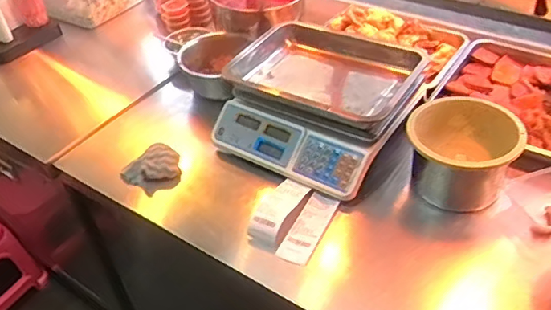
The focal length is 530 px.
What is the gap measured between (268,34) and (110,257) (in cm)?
68.9

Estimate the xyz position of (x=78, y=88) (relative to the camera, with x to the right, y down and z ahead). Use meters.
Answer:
(-0.826, -0.278, 2.235)

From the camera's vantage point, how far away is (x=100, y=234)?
1.324m

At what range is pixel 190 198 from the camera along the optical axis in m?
1.038

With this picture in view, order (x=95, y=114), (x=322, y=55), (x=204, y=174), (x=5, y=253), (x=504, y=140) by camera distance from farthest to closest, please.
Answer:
(x=95, y=114)
(x=5, y=253)
(x=322, y=55)
(x=204, y=174)
(x=504, y=140)

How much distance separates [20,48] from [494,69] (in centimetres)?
125.9

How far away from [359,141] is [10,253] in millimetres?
1416

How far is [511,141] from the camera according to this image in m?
0.986

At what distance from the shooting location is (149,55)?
1976 mm

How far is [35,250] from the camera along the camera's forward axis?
1848 mm

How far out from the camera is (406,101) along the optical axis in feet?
3.684

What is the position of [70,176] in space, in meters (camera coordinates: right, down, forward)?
(-0.440, 0.046, 1.145)

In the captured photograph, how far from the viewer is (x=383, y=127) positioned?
1.005 meters

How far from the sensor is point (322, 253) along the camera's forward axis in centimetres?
91.0

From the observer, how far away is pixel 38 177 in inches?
61.64

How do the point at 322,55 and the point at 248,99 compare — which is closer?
the point at 248,99

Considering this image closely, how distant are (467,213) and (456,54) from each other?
0.557 meters

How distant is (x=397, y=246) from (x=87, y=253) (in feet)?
2.830

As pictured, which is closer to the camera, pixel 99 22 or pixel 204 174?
pixel 204 174

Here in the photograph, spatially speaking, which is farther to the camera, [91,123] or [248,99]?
[91,123]

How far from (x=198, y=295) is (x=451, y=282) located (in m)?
0.663

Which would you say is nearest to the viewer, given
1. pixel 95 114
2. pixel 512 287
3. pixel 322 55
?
pixel 512 287

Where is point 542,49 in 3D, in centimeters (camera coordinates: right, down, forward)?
(62.5, -24.7, 124.8)
